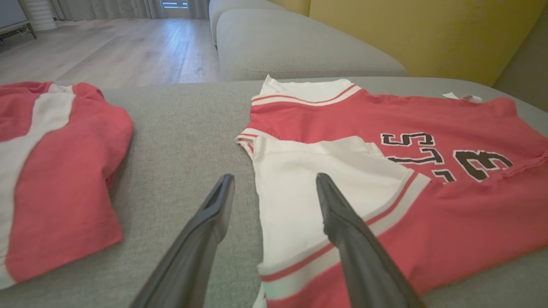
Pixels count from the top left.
So how far away from us is the yellow panel at (428, 30) in this picture?
~621 millimeters

what is distance of point (369, 170) to the camera
~186 millimeters

Distance between point (449, 52) and the yellow panel at (428, 30) please
~97 millimeters

Looking at this photo, what's the depth of point (449, 52)?
~594 millimeters

Which is closest to the camera between point (427, 134) and point (181, 37)?
Point (427, 134)

